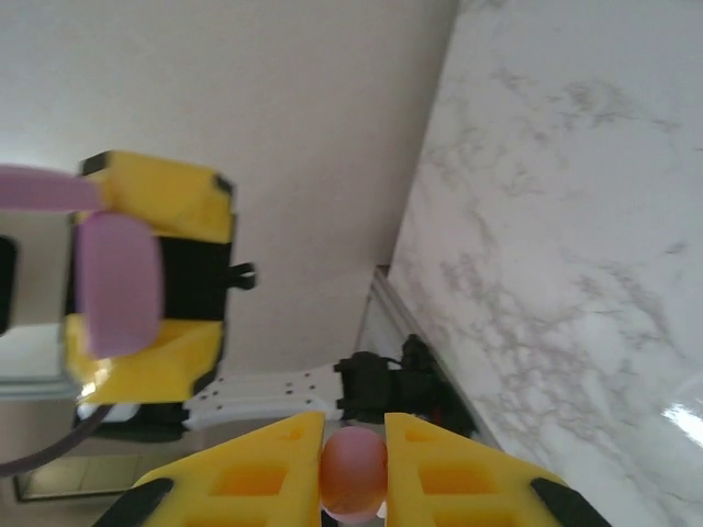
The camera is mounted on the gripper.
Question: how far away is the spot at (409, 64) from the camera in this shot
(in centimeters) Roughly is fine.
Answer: 72 cm

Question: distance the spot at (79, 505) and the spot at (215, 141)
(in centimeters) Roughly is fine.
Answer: 316 cm

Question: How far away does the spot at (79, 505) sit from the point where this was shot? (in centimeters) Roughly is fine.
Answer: 280 cm

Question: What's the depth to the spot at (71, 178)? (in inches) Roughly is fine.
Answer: 4 in

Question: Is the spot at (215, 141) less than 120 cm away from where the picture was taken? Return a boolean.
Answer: true

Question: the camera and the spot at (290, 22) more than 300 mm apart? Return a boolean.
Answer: true

